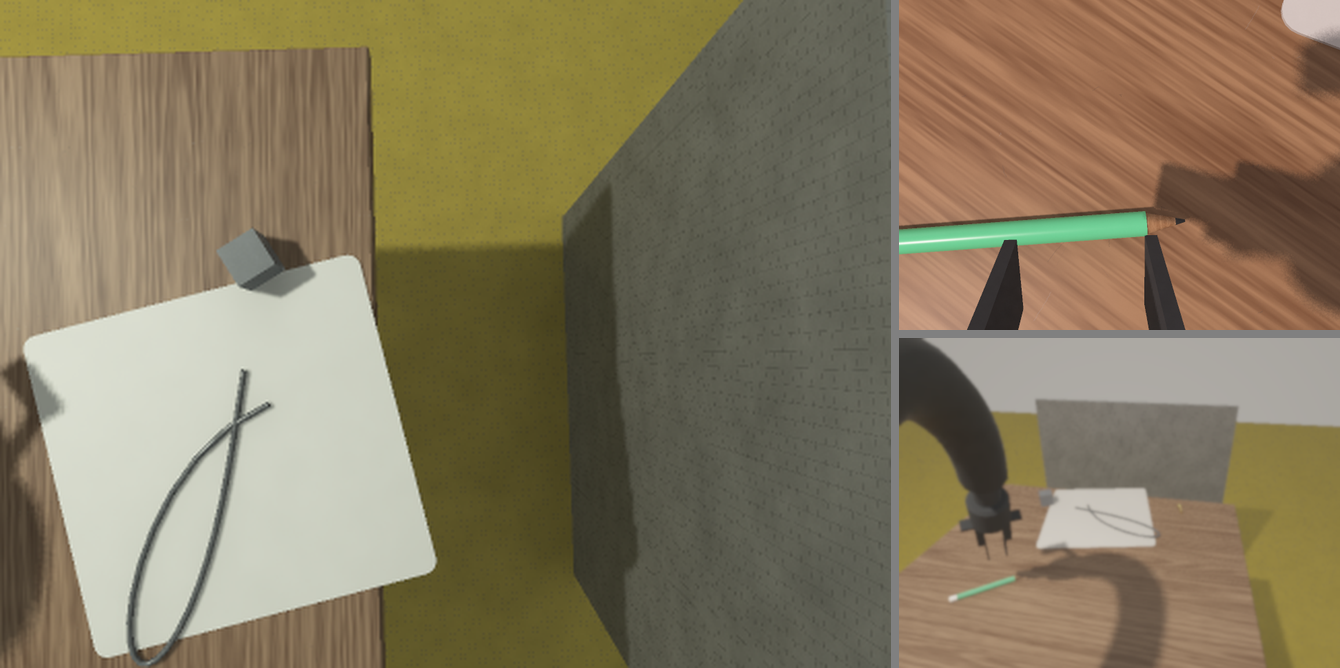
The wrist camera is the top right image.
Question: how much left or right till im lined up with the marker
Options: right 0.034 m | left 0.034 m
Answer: left 0.034 m

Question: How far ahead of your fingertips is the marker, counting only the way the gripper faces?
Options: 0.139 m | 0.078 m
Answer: 0.078 m

